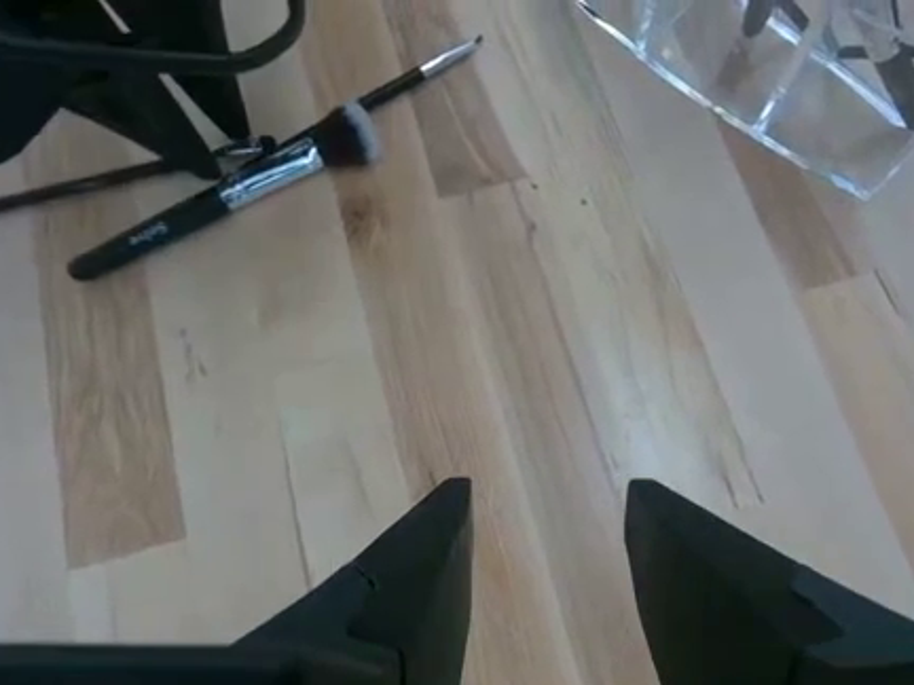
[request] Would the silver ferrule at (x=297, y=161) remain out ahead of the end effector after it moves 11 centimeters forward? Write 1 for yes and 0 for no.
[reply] 1
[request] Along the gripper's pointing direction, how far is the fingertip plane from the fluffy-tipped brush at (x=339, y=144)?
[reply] 23.1 centimeters
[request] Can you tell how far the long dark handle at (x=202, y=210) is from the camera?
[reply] 29.4 centimeters
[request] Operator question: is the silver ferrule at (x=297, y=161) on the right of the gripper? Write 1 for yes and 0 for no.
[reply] 0
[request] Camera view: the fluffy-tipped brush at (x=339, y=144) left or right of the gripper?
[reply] left
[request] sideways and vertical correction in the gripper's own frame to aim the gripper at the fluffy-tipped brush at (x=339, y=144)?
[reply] left 7.6 centimeters and up 4.8 centimeters
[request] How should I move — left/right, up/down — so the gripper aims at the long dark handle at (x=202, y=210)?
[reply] left 13.3 centimeters and up 2.2 centimeters
